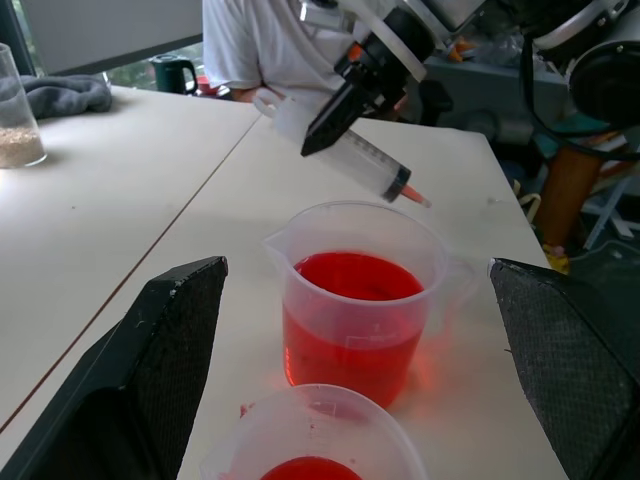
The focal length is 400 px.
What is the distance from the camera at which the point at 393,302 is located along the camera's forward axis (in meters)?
0.193

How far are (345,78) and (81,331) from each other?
9.97 inches

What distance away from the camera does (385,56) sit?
0.261m

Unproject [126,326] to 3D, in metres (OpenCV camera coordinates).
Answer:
(-0.032, 0.014, 0.065)

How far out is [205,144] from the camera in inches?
21.24

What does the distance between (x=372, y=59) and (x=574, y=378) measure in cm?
24.5

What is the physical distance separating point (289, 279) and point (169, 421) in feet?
0.454

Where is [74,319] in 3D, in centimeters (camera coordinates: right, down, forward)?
(-17.5, 5.6, 27.9)

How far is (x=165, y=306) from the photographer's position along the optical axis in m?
0.067

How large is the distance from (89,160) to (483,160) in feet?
1.730

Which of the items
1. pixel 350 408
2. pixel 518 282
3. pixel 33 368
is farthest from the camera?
pixel 33 368

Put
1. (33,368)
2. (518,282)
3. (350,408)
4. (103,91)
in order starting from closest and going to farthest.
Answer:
1. (518,282)
2. (350,408)
3. (33,368)
4. (103,91)

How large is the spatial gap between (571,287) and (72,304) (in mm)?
319

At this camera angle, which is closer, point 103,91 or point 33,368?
point 33,368

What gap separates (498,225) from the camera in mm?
434

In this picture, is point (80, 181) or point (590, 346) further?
point (80, 181)

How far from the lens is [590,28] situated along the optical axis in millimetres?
263

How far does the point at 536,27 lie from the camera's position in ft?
0.893

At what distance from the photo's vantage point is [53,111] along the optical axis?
0.563 metres

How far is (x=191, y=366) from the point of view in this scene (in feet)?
0.248

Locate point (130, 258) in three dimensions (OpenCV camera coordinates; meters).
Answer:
(-0.162, 0.014, 0.337)

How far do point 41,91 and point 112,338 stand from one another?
65.8cm

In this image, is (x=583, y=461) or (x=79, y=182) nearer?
(x=583, y=461)
